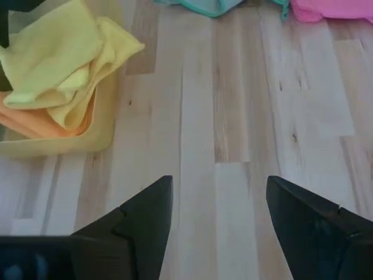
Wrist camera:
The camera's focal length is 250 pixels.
Report the distance the yellow tray @ x=95, y=135 lies ahead of the fingertips along the gripper's heading. Reply in plain English. Answer: The remaining forward travel before the fingers are even with the yellow tray @ x=95, y=135 is 19.2 centimetres.
I need to center on the yellow tray @ x=95, y=135. Shift left or right? Reply in plain English. Answer: The side of the gripper that the yellow tray @ x=95, y=135 is on is the left.
